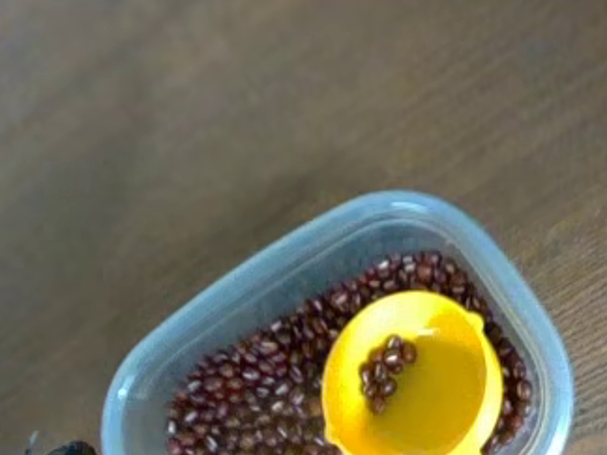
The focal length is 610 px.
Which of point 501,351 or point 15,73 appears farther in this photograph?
point 15,73

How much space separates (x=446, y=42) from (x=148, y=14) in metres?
0.176

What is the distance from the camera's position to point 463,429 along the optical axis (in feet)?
0.623

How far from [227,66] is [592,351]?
238 millimetres

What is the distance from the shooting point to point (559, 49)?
282 millimetres

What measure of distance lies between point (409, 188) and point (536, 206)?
0.200 feet

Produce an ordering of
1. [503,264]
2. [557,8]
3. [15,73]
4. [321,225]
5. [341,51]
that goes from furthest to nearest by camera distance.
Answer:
[15,73] > [341,51] > [557,8] > [321,225] > [503,264]

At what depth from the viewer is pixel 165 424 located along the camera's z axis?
24.7cm

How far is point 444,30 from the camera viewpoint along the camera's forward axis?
1.001ft

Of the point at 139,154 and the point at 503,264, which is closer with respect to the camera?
the point at 503,264

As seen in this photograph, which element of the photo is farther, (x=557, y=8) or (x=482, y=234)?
(x=557, y=8)

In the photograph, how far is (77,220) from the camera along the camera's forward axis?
354mm

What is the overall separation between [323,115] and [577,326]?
0.534 ft

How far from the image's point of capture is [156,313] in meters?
0.323

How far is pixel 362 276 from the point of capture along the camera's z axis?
0.250 metres

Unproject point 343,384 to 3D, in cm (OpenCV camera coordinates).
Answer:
(1.6, 6.0, 22.9)

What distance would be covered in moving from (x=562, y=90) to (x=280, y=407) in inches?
7.59

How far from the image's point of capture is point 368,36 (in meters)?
0.319

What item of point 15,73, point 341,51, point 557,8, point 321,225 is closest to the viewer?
point 321,225

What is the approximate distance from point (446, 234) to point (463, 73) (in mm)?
121

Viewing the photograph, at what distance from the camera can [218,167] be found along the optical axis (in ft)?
1.086

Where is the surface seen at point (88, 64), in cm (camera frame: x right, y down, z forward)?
(-12.1, -9.4, 37.8)

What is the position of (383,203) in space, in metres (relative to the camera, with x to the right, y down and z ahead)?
(0.029, -0.008, 0.213)
